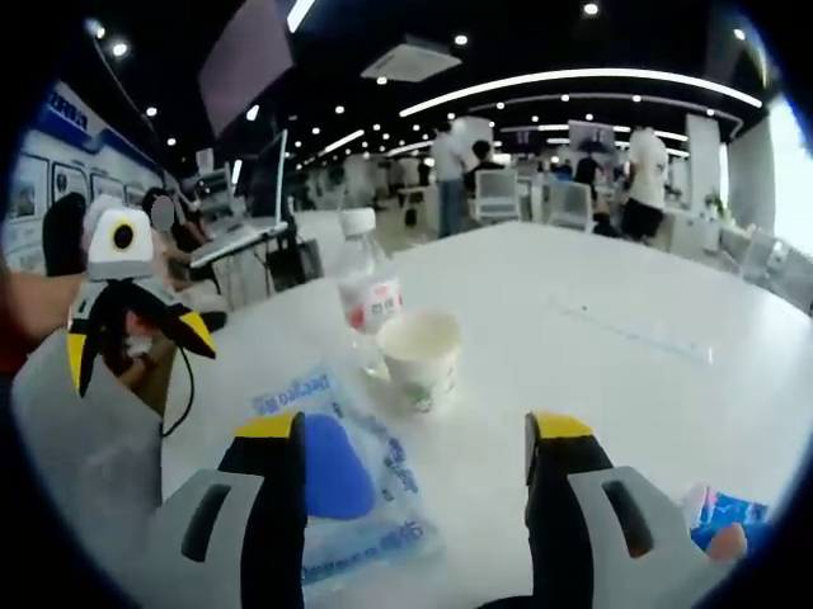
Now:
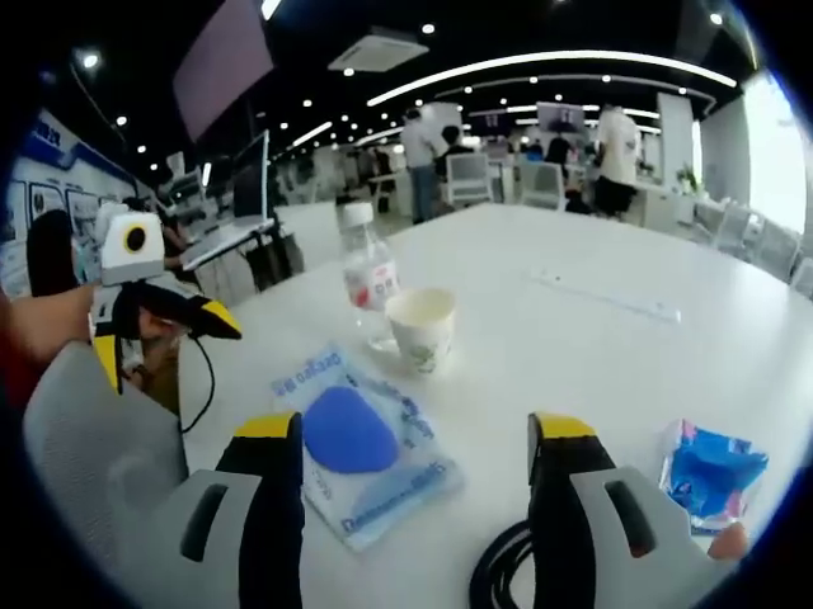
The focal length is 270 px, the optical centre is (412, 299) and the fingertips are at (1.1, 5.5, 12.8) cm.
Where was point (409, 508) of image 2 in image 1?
[373, 570]
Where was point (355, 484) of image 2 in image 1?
[314, 530]
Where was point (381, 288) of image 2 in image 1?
[379, 309]
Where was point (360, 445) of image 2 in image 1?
[333, 486]
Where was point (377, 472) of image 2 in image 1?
[344, 521]
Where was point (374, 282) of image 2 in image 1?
[371, 301]
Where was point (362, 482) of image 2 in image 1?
[323, 530]
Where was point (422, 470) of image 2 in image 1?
[396, 527]
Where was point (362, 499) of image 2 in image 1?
[321, 548]
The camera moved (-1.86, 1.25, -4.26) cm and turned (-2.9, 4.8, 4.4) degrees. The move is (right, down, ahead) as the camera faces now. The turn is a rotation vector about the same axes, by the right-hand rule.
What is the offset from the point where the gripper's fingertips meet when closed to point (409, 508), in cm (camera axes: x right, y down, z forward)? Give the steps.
Match in image 1: (373, 570)
Lens distortion: too large to triangulate
Estimated depth ≈ 14.5 cm
Right of the camera ≈ -0.2 cm
Down from the camera ≈ 14.5 cm
From the fingertips = (right, down, depth) - fingertips = (-0.2, 14.5, 14.5) - (1.1, 5.5, 12.8) = (-1.3, 9.0, 1.7) cm
Between the fingers? no
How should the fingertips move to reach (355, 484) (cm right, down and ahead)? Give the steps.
Match in image 1: (314, 530)
Lens distortion: too large to triangulate
Estimated depth ≈ 17.3 cm
Right of the camera ≈ -4.5 cm
Down from the camera ≈ 14.6 cm
From the fingertips = (right, down, depth) - fingertips = (-4.5, 14.6, 17.3) - (1.1, 5.5, 12.8) = (-5.6, 9.1, 4.5) cm
Between the fingers? no
